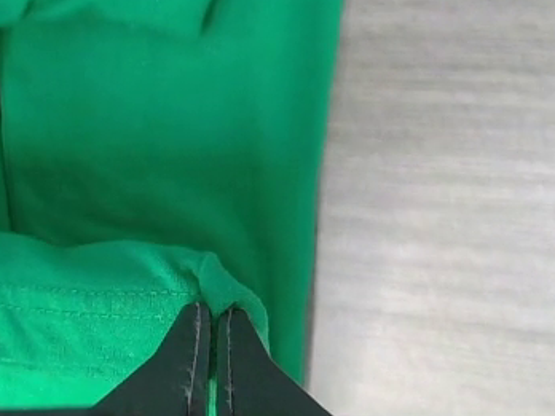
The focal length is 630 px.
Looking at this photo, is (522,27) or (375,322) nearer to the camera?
(522,27)

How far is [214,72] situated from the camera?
0.209 metres

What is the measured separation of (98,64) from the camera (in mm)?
218

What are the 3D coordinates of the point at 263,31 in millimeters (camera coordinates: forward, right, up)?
(202, -5, 56)

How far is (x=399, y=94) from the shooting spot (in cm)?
20.3

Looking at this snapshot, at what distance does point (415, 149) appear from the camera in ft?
0.682

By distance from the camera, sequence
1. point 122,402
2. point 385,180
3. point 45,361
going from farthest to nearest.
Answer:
point 385,180 → point 45,361 → point 122,402

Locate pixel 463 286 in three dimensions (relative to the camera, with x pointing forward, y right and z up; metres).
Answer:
(0.219, 0.064, -0.027)

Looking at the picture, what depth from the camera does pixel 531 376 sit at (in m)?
0.224

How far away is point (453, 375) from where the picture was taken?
23.1 centimetres

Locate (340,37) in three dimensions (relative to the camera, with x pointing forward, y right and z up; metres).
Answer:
(0.202, 0.019, 0.053)

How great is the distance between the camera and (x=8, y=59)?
0.737ft

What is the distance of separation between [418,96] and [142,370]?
13.8 centimetres

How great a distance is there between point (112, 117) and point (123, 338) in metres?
0.097

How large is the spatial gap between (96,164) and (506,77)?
0.465ft

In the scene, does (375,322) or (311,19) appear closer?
(311,19)

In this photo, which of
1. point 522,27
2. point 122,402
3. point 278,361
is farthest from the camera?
point 278,361

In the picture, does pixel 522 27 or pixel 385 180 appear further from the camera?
pixel 385 180

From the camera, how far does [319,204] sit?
22.1 centimetres

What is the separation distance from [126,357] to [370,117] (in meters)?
0.109

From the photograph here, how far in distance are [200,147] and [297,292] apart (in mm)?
63

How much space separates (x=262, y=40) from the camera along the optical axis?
20.3 cm

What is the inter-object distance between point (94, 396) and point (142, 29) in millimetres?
120
